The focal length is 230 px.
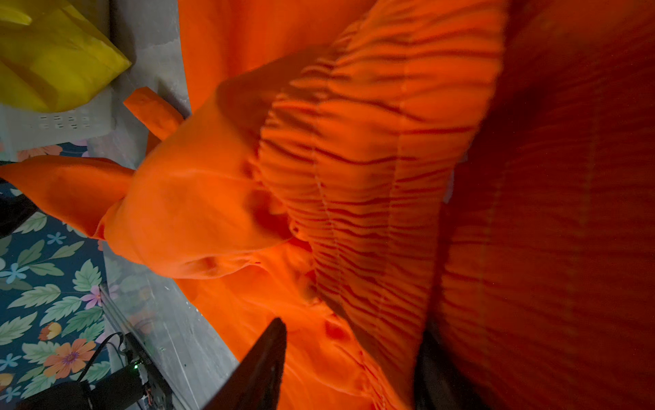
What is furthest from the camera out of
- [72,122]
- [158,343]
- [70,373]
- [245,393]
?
[70,373]

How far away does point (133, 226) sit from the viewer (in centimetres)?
12.7

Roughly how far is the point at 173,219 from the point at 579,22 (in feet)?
0.522

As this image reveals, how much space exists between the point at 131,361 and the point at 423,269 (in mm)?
620

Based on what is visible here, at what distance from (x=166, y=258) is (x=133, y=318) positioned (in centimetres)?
51.6

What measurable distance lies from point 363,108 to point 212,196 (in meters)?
0.072

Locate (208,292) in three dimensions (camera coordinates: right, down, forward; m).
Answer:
(-0.140, 0.092, 0.238)

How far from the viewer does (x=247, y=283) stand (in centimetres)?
17.3

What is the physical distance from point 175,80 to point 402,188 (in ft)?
0.945

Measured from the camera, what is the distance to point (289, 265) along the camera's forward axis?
134 millimetres

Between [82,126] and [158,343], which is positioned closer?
[82,126]

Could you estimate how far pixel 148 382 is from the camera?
419 mm

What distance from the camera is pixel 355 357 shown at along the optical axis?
0.134 meters

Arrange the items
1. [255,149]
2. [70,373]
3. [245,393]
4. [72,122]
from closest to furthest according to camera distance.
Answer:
[245,393]
[255,149]
[72,122]
[70,373]

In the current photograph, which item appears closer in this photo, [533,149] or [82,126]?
[533,149]

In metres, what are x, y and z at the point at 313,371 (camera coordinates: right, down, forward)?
(-0.020, 0.110, 0.155)

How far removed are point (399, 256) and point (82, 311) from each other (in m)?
0.890

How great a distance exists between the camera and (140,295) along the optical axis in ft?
1.378

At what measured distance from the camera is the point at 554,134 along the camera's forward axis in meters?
0.062

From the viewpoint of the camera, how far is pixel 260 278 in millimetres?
166

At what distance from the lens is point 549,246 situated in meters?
0.061

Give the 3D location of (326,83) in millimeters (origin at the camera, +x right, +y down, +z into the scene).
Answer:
(-5, -33, 71)

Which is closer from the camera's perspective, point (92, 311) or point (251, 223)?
point (251, 223)
